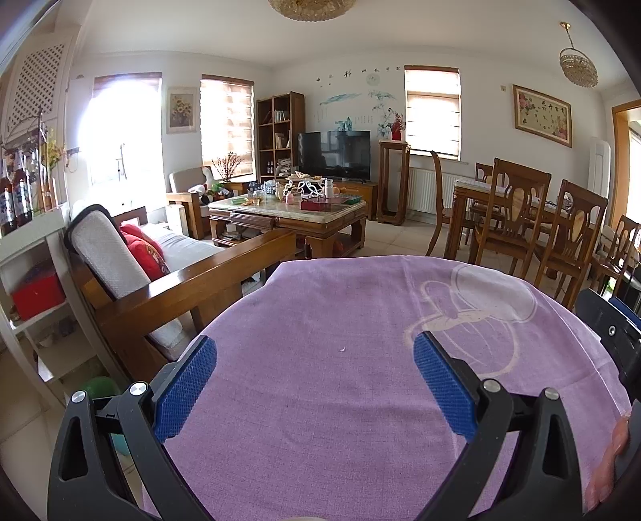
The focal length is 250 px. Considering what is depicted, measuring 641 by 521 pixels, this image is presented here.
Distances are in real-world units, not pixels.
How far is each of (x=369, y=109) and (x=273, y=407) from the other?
399.1 centimetres

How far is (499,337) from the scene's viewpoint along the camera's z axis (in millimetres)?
247

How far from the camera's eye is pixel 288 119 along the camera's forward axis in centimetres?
361.1

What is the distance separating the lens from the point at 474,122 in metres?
2.43

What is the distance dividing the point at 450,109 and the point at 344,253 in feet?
9.01

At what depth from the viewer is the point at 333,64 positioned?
9.951 ft

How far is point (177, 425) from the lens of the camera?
67 millimetres

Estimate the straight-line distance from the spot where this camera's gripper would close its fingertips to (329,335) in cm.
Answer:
15.5

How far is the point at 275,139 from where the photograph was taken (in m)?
3.81

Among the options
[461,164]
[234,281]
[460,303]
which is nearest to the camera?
[460,303]

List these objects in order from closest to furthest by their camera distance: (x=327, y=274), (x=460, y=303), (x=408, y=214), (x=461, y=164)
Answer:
(x=460, y=303)
(x=327, y=274)
(x=461, y=164)
(x=408, y=214)

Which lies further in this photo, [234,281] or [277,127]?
[277,127]

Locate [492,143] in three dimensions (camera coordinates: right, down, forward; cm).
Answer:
(242.5, -171.2, 241.0)

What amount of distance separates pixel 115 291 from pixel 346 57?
431.3 centimetres

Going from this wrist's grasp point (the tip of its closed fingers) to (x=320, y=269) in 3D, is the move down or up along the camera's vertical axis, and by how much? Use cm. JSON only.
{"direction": "up", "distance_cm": 3.3}

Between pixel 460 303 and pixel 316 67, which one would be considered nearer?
pixel 460 303

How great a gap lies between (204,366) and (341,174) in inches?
147.99

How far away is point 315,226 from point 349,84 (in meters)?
2.99

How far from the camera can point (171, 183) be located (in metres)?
2.83

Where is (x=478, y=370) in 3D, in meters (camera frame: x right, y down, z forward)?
(0.178, 0.112, 0.210)

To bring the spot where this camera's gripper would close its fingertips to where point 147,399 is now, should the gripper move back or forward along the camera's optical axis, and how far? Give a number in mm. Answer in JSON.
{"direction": "back", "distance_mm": 71}

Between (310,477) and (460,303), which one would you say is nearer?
(310,477)

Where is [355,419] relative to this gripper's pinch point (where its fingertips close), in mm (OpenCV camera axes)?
(34, 93, 48)

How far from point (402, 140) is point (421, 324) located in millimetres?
3288

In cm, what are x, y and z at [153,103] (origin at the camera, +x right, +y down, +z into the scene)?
(-217.6, -222.0, 222.2)

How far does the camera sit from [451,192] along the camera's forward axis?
2.88 meters

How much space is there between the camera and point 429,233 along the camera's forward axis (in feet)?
9.42
